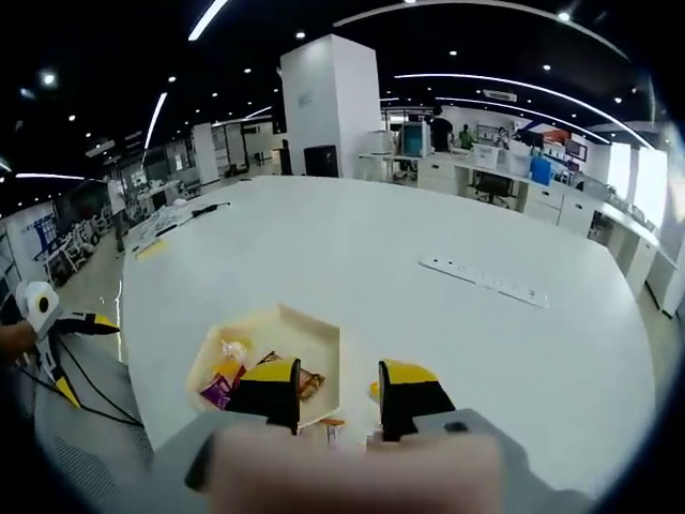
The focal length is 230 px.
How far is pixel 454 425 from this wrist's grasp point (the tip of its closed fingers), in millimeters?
83

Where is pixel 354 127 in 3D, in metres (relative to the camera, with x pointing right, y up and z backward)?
(0.193, 1.789, -2.641)

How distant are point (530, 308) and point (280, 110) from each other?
392.0 cm

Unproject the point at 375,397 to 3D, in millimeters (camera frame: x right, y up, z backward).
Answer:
(40, -157, -226)

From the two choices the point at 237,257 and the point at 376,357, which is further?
the point at 237,257

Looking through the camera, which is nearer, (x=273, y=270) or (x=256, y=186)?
(x=273, y=270)

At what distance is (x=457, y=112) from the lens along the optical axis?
4944 mm

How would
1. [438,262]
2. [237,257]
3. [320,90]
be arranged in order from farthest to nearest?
[320,90]
[237,257]
[438,262]

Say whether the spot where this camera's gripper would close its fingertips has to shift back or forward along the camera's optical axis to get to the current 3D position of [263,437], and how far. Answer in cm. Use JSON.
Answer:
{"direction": "back", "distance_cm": 8.2}

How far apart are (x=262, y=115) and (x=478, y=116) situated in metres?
6.354

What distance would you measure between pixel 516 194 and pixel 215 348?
3304 millimetres

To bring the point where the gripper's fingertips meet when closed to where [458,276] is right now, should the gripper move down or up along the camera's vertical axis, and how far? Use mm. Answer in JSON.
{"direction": "up", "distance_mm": 26}

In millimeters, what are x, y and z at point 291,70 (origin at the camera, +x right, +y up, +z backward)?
(-699, 2757, -2322)

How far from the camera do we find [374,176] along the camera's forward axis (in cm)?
311.7

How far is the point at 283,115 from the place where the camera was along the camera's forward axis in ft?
9.856

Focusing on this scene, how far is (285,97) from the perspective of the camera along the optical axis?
2656 millimetres

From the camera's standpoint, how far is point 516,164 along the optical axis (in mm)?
1526

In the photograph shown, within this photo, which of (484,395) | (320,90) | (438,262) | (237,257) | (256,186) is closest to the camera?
(484,395)

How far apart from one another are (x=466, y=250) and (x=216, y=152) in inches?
278.98

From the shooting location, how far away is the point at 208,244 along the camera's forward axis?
62.7 cm

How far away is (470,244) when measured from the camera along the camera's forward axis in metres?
0.507

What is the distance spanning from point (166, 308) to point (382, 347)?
44.0 centimetres

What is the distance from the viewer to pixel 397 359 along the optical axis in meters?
0.271

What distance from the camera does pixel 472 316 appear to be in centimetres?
31.4

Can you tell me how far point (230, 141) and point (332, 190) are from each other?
20.709 ft

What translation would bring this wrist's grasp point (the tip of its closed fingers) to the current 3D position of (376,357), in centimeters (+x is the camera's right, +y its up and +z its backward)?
(3.6, -7.0, -14.9)
